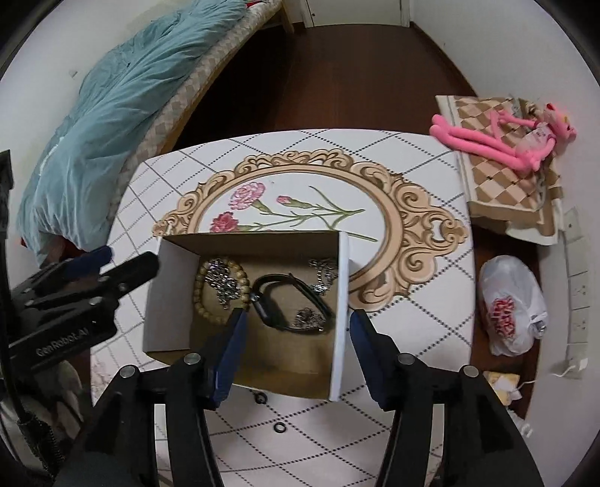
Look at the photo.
**Can you tell how much farther the camera is from pixel (x=222, y=322) than from pixel (x=443, y=266)? A rough figure will do. Use a full sentence.**
Compared with pixel (x=443, y=266), pixel (x=222, y=322) is farther from the lens by 32 mm.

**Pixel (x=407, y=83) — depth? A rough figure will do. Use a full sentence.**
Seen from the camera, pixel (x=407, y=83) lies at a depth of 858 mm.

**i need the depth for pixel (x=226, y=425)
A rough figure will do. Use a full sentence.**
Pixel (x=226, y=425) lies at roughly 203 mm from the camera.

**How far are pixel (x=222, y=322) and pixel (x=226, y=425) from each other? A rough figure will do. Use a full sentence.**
A straight line from pixel (x=222, y=322) to pixel (x=226, y=425) would be 126 mm long.

**Quick one: depth of pixel (x=401, y=289)? A rough figure will do. Use a full sentence.**
The depth of pixel (x=401, y=289) is 207 mm.

**Not the pixel distance, the real one: how far is pixel (x=302, y=64) from pixel (x=443, y=266)? A rough figure will do. Use a full sentence.**
From pixel (x=302, y=64) to pixel (x=443, y=266) it is 1481 mm.

